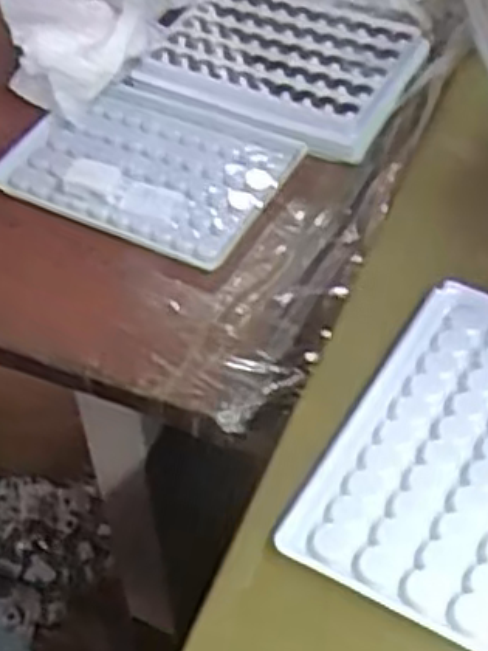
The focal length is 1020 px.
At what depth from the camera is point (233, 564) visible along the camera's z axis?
0.313 meters

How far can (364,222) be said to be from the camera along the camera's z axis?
1.511 ft

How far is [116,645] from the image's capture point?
3.168 feet

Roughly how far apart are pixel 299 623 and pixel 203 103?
0.966 feet

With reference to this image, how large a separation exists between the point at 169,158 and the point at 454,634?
287 mm

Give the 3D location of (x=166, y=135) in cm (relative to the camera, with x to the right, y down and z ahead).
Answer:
(-3.8, -9.3, 50.9)

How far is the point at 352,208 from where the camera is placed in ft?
1.541

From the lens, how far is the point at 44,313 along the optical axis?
1.453 feet

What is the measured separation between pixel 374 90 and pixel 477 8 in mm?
175

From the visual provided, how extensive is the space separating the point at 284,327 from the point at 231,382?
34mm

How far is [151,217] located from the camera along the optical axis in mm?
470

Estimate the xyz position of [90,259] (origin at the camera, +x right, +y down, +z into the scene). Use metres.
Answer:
(-0.069, -0.029, 0.465)

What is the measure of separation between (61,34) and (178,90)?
0.063 meters

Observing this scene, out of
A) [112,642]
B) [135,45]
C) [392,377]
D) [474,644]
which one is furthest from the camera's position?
[112,642]

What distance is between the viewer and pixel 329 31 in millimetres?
532

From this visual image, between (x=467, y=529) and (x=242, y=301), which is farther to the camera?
(x=242, y=301)

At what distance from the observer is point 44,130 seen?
517 mm

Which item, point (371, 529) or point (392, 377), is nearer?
point (371, 529)

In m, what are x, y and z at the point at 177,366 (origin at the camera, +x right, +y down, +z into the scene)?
(-0.028, 0.017, 0.423)

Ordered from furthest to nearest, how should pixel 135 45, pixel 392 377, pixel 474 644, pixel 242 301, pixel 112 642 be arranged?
pixel 112 642 → pixel 135 45 → pixel 242 301 → pixel 392 377 → pixel 474 644

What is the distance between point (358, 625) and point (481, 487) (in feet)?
0.203

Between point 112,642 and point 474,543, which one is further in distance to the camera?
point 112,642

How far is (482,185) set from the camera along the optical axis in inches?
17.18
